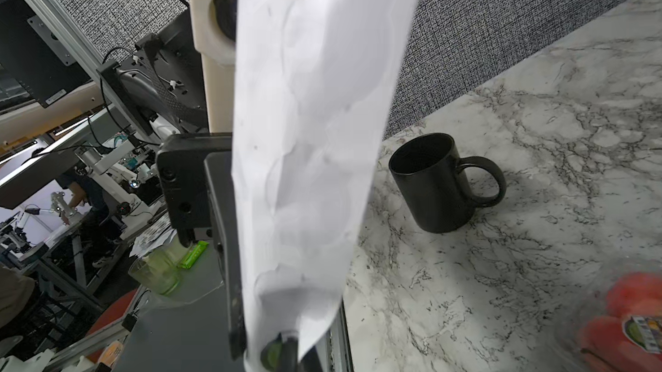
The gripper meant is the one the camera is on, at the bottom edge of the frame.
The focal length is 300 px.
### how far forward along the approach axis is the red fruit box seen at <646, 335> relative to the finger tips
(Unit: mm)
Roughly 80 millimeters

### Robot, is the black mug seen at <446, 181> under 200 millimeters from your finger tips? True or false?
False

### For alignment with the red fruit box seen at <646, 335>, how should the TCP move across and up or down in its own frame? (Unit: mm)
233 millimeters to the right; 85 millimeters down

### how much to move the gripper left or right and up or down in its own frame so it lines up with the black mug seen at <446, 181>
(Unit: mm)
181 millimeters to the right; 71 millimeters down

